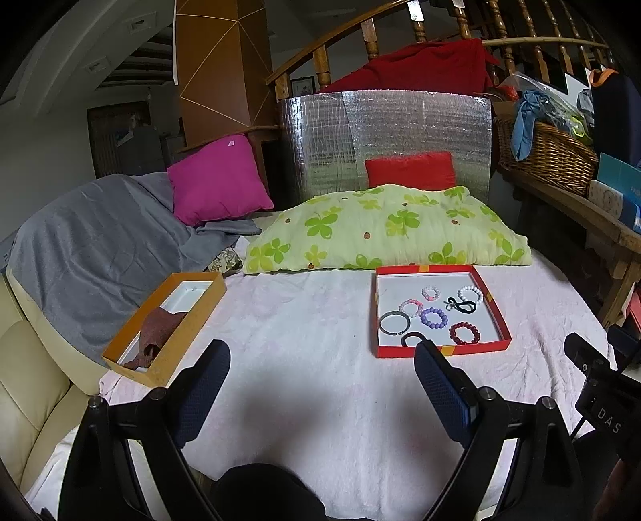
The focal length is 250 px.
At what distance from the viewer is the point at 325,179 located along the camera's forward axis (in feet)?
3.878

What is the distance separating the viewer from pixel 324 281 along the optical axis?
0.649m

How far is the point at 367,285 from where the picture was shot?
60.6cm

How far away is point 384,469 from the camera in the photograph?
252 millimetres

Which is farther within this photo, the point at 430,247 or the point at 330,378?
the point at 430,247

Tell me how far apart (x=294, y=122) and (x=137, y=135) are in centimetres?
387.9

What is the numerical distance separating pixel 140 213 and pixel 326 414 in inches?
33.45

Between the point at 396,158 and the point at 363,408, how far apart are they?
104.9cm

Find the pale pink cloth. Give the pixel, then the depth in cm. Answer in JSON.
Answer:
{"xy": [305, 393], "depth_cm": 37.6}

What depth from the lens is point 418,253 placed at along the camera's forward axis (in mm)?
623

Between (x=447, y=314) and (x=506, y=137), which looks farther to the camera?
(x=506, y=137)

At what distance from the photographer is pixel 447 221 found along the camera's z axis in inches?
24.35

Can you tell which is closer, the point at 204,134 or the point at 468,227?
the point at 468,227

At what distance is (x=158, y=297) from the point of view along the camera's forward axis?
601 millimetres

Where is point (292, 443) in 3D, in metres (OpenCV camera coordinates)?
(-0.042, 0.251, 0.303)

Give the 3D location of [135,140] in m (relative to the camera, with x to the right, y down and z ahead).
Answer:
(-3.153, -2.301, 2.828)

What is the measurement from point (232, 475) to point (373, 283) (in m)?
0.517

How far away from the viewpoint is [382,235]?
2.108 ft
